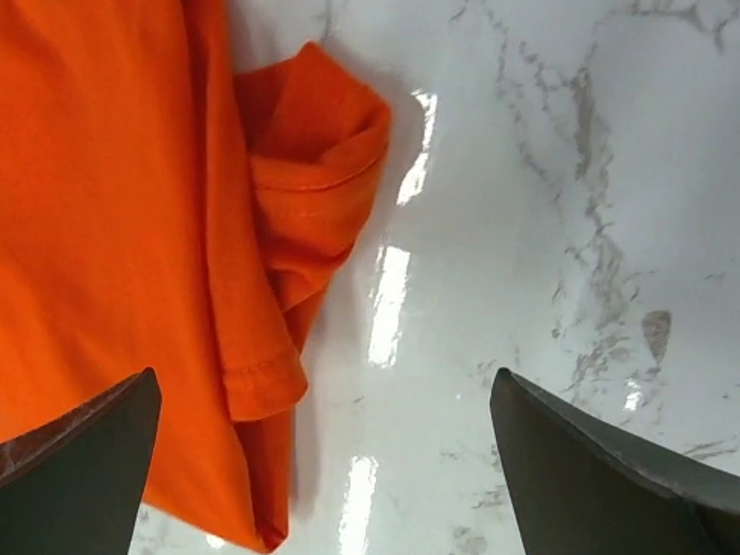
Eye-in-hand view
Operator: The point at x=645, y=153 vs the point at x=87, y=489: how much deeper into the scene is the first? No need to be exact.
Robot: approx. 5 centimetres
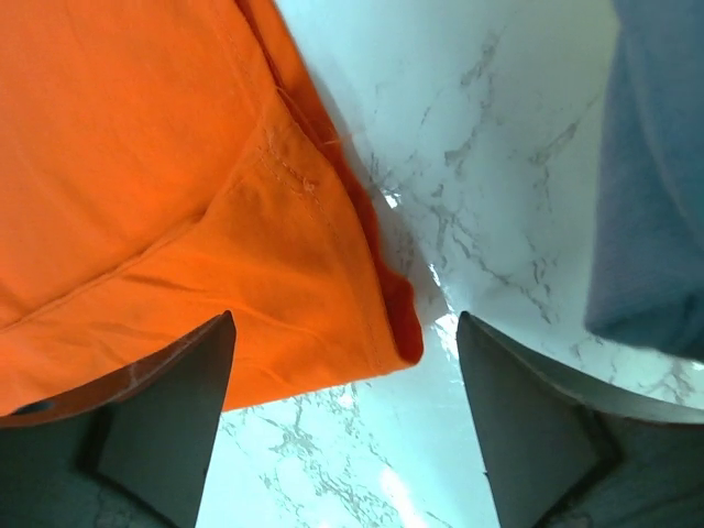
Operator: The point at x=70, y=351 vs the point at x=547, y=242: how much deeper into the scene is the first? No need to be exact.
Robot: approx. 14 centimetres
